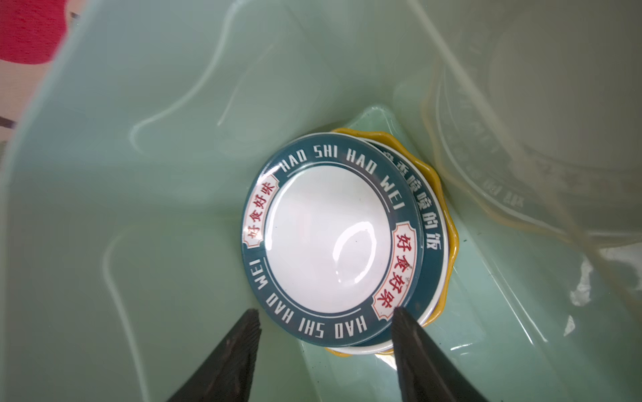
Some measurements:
(1) To bring the yellow scalloped plate near (382, 137) into line with the stationary gripper, toward which side of the picture should it be moved?
Solution: Left.
(2) Considering only up and down in the image, which one takes the gripper away from the yellow scalloped plate near (382, 137)?
Solution: Down.
(3) Gripper needs clearance from the lettered plate near (333, 229). Right or left?
Solution: Left.
(4) To put the yellow scalloped plate near (382, 137) at the lettered plate near (333, 229), which way in the frame must it move? Answer with up or down.
Solution: Down.
